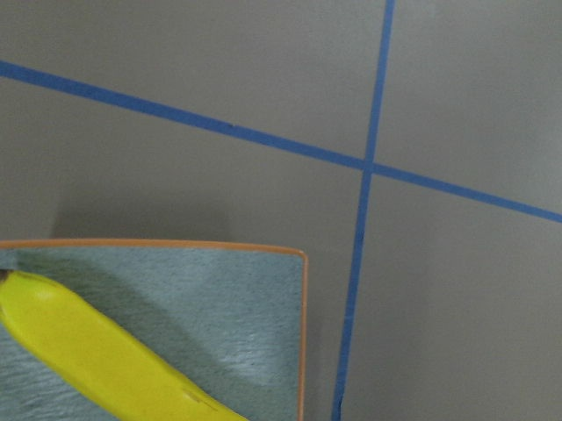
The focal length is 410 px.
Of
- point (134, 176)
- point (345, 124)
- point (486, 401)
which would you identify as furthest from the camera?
point (486, 401)

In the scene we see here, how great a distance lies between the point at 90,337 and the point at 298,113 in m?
0.241

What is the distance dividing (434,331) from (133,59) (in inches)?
14.65

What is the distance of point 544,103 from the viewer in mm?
503

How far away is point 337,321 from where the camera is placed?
367mm

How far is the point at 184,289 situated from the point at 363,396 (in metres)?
0.216

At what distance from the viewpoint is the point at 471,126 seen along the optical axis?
1.472 ft

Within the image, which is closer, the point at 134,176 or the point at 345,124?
the point at 134,176

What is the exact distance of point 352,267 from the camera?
14.84 inches

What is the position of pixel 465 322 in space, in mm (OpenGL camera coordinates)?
(195, -117, -431)

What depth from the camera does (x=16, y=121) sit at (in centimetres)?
27.4

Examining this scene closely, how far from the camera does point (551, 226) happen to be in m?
0.497

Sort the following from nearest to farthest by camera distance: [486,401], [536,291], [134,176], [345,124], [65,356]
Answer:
[65,356], [134,176], [345,124], [486,401], [536,291]

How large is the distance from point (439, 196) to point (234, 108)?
0.232 meters

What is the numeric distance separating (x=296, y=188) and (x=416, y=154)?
0.142m

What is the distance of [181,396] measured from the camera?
240mm

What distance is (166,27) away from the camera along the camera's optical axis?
1.045 feet

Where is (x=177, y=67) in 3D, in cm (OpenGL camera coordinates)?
(-8.1, 11.4, -32.0)

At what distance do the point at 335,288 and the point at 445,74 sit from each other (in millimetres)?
260

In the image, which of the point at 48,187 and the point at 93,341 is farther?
the point at 48,187

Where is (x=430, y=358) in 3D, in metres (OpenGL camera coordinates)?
(0.150, -0.147, -0.409)

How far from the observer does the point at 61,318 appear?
0.708 ft

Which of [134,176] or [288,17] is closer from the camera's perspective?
[134,176]
